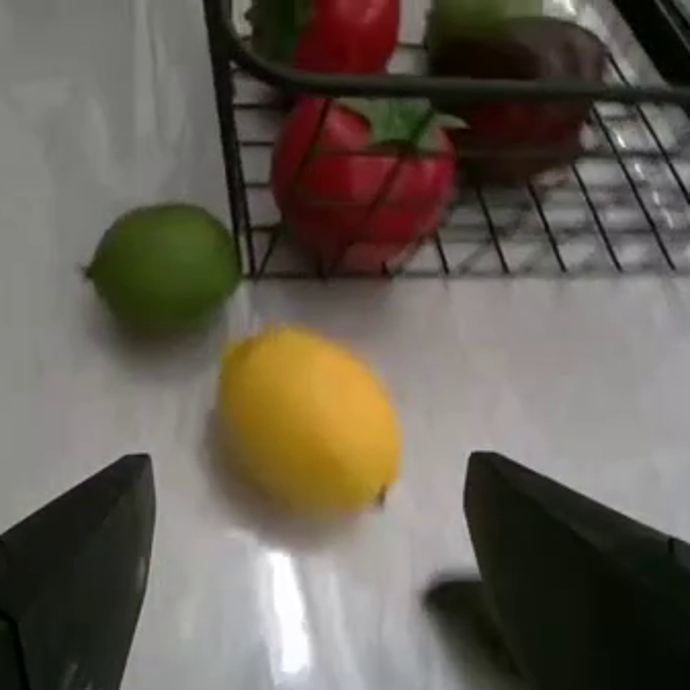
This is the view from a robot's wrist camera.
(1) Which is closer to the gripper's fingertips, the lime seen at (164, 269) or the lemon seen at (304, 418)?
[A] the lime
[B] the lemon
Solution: B
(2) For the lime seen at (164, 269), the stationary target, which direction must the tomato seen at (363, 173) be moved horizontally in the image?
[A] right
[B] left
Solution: B
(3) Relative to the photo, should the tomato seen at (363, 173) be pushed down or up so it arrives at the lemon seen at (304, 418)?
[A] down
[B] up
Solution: A
